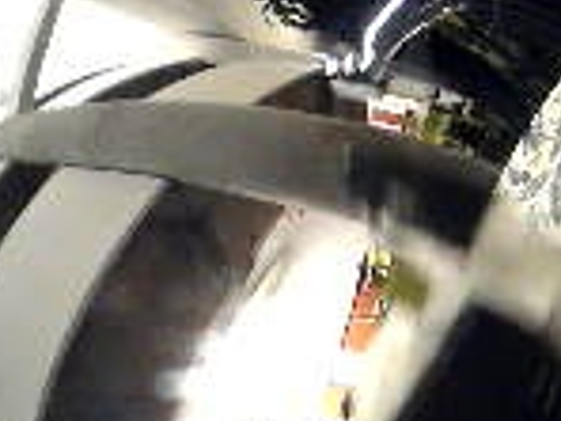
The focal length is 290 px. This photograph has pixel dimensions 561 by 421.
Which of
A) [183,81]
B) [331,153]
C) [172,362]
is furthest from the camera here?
[183,81]

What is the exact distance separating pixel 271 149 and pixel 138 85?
3.574 metres

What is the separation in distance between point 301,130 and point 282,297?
4394 millimetres

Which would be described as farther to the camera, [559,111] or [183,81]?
[183,81]

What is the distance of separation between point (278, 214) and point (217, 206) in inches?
54.13

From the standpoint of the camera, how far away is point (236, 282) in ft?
11.282

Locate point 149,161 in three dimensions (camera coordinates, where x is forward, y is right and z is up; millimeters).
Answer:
(2073, -936, 382)

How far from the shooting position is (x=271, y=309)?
543.2 cm

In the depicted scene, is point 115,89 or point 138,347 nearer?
point 138,347

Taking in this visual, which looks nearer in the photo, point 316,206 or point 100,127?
point 316,206

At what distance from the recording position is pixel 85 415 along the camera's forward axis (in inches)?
59.05

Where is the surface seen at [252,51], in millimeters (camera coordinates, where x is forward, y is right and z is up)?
(5091, -575, 2873)

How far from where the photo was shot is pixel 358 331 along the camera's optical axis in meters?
5.065

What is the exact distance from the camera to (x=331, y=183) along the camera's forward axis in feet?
5.634

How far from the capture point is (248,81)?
3.586m

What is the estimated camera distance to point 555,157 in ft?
1.027

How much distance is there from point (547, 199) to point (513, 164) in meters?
0.171

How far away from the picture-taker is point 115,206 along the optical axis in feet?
6.499

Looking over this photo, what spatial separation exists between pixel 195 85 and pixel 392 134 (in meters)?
2.751

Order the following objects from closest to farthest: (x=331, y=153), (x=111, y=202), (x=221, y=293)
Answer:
(x=331, y=153) → (x=111, y=202) → (x=221, y=293)

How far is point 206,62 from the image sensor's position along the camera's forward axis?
5.305 meters

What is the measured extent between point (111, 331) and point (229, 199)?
1.565 metres

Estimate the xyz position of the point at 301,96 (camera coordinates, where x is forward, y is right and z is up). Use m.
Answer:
(3.844, 0.236, 1.516)
